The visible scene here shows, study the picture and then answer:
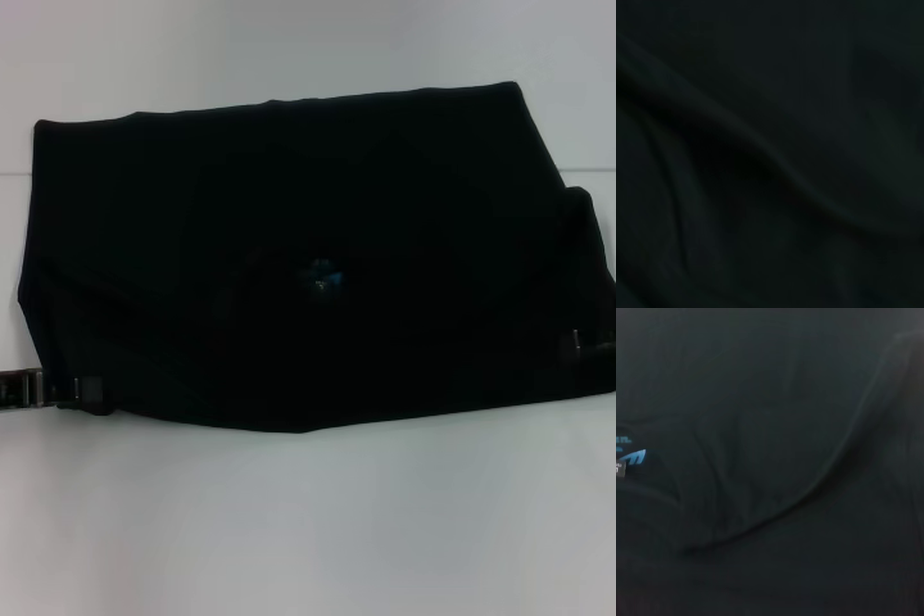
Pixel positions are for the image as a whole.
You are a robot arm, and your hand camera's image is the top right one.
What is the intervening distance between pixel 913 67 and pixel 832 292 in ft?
0.509

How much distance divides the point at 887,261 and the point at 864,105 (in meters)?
0.076

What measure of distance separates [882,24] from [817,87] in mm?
82

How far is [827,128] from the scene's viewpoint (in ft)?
1.038

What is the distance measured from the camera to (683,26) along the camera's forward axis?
299 millimetres

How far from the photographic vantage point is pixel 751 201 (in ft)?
0.885

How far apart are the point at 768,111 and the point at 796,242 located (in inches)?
2.05

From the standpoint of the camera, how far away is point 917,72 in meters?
0.390

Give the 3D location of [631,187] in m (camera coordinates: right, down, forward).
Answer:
(-0.039, 0.009, 0.235)

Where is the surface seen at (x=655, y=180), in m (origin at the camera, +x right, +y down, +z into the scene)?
(-0.033, 0.008, 0.243)

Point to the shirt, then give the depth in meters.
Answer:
[681,33], 0.296 meters

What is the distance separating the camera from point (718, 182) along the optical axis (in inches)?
10.43

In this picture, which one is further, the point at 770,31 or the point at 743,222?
the point at 770,31

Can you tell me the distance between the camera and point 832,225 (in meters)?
0.288

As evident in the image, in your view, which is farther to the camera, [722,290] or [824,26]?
[824,26]

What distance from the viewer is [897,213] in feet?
1.020

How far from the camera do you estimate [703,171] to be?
0.864 ft
